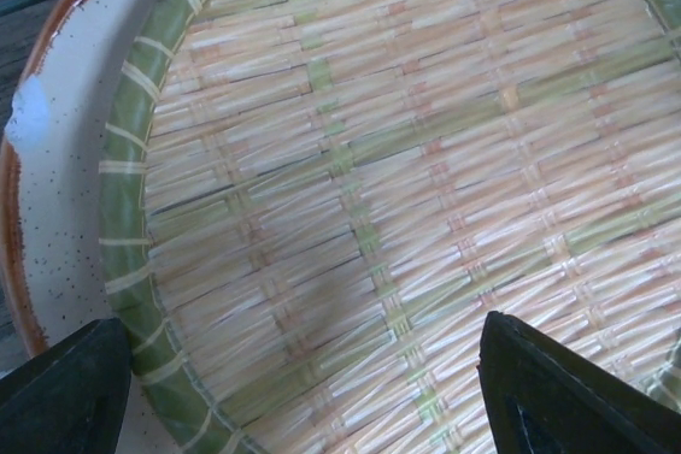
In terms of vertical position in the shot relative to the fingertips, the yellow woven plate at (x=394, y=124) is further up.
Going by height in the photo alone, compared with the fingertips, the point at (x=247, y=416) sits lower.
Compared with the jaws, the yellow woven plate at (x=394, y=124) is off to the right.
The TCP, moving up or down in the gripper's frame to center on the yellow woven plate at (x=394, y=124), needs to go 0.030 m up.
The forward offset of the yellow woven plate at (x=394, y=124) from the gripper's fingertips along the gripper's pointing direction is 0.051 m.
